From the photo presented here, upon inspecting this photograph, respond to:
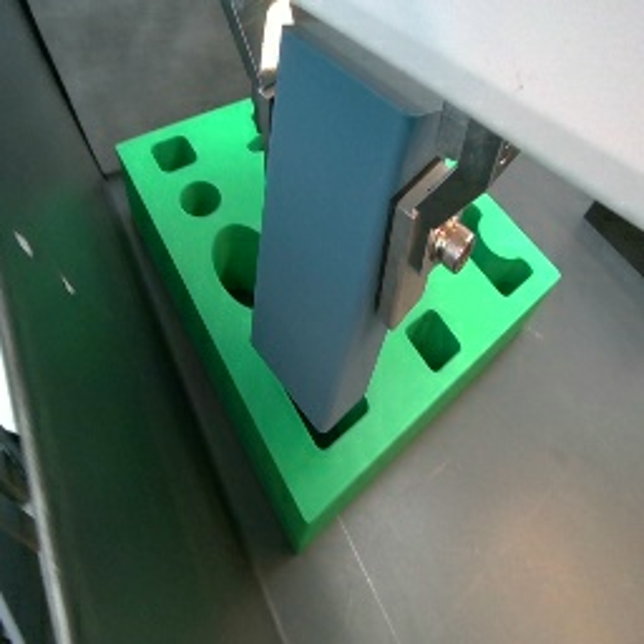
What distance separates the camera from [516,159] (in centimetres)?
43.0

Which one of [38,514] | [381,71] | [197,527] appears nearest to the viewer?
[38,514]

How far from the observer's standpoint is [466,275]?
0.872 feet

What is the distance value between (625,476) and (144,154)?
0.374m

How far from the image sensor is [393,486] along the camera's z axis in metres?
0.245

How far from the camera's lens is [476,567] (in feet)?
0.755

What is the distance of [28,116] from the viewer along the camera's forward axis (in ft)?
0.628

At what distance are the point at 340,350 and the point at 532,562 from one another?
0.616 feet

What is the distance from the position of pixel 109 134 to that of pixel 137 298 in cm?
13.9

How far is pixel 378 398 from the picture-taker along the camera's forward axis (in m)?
0.213

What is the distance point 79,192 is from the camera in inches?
8.79

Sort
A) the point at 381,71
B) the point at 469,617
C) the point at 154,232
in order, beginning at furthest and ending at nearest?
the point at 154,232 > the point at 469,617 > the point at 381,71

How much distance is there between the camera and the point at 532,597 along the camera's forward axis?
0.746 ft

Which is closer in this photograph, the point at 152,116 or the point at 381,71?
the point at 381,71

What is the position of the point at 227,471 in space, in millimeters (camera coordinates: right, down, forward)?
(-51, 65, 233)

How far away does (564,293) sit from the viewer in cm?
34.7

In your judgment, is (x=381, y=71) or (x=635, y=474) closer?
(x=381, y=71)

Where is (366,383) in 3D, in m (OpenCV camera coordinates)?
(0.022, 0.018, 0.165)

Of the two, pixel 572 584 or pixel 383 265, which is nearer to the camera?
pixel 383 265

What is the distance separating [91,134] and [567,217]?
0.445m

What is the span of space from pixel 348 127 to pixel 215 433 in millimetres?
177

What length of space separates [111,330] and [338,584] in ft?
0.500

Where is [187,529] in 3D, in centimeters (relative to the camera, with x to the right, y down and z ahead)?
(-4.8, 5.8, 14.7)
